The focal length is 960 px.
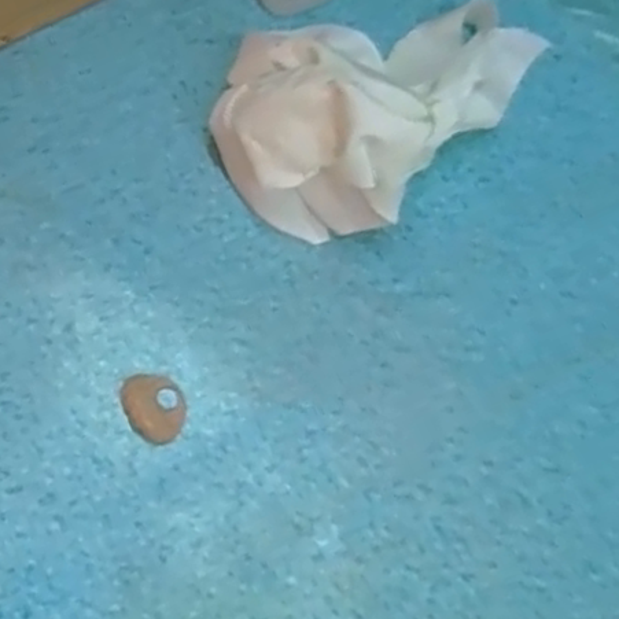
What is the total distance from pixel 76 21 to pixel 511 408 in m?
0.223

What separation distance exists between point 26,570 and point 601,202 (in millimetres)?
247

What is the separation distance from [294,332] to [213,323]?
1.14 inches

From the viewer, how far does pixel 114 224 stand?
1.132 ft

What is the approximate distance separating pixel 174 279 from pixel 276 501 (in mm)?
84

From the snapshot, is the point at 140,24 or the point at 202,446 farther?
the point at 140,24

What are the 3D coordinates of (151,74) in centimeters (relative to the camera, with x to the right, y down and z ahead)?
(-6.3, -9.3, 36.9)

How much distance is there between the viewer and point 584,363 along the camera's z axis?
0.356 metres

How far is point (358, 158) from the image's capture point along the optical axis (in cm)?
31.1

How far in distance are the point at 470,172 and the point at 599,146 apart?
0.176ft

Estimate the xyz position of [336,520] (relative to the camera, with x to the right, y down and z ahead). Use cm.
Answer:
(0.8, 6.9, 32.8)

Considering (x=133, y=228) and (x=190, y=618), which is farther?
(x=133, y=228)

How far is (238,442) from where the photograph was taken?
33.0cm

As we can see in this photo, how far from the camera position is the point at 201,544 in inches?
12.51

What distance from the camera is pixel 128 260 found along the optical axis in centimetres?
34.1

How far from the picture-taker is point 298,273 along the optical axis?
13.89 inches

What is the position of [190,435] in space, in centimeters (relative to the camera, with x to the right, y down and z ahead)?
(-4.1, 4.2, 32.7)

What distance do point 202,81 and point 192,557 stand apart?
0.586 ft

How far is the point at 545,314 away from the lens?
1.182 feet

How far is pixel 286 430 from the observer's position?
33.4 cm
